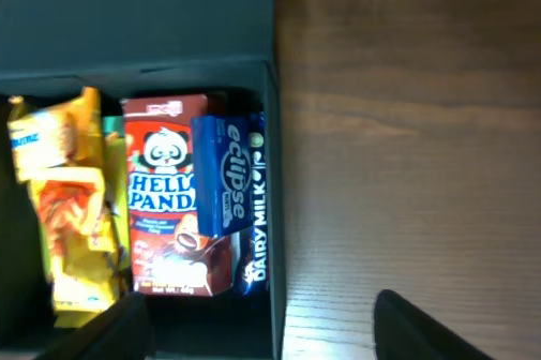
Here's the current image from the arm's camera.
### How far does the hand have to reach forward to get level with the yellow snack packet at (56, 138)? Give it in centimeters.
About 15.1 cm.

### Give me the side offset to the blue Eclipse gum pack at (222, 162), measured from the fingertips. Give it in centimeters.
Left by 2.2 cm.

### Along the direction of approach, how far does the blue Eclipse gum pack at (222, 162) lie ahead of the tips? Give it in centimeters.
About 13.3 cm.

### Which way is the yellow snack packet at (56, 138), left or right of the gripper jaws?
Left.

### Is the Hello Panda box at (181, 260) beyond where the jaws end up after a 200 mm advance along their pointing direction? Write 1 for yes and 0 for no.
0

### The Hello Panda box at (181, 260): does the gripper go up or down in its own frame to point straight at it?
Down.

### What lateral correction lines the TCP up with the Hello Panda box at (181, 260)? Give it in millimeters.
Left by 53 mm.

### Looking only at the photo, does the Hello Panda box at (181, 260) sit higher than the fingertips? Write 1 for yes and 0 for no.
1.

